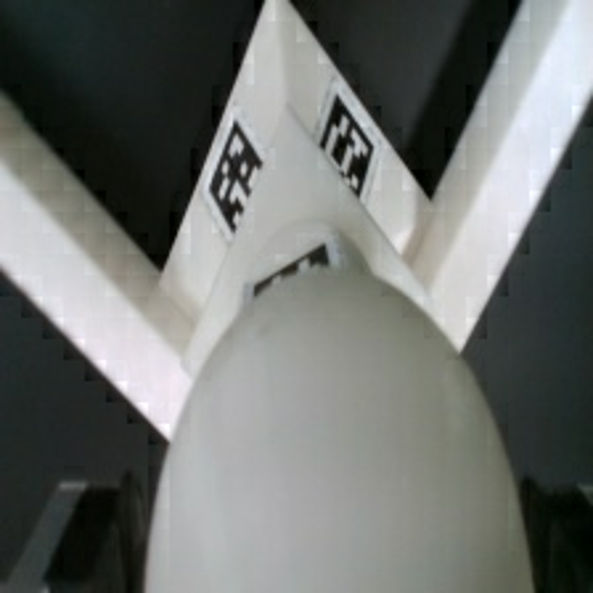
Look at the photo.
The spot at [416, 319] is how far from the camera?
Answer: 71 mm.
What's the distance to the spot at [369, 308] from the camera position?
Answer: 70 mm.
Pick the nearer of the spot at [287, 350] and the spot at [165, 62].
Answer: The spot at [287, 350].
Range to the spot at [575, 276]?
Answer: 204 mm.
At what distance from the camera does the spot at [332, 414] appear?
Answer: 63 mm.
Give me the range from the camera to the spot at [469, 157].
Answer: 175 mm.
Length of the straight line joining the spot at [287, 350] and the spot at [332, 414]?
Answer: 9 mm.
